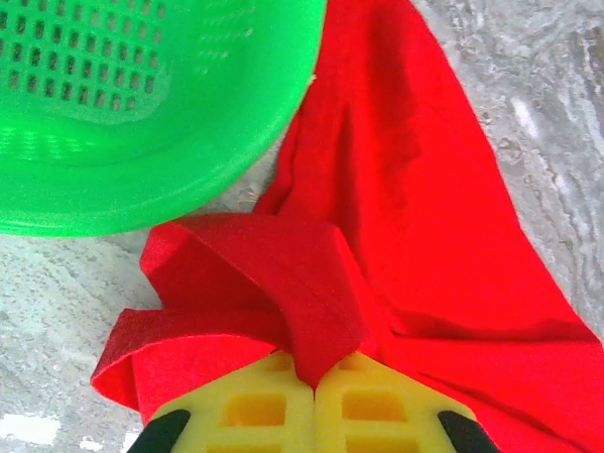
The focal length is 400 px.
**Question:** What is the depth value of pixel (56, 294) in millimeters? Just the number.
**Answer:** 182

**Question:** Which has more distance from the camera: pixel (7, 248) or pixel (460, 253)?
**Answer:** pixel (460, 253)

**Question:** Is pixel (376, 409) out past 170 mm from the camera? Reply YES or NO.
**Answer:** NO

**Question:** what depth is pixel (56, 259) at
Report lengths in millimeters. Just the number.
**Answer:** 181

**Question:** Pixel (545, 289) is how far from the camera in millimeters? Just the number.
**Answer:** 259

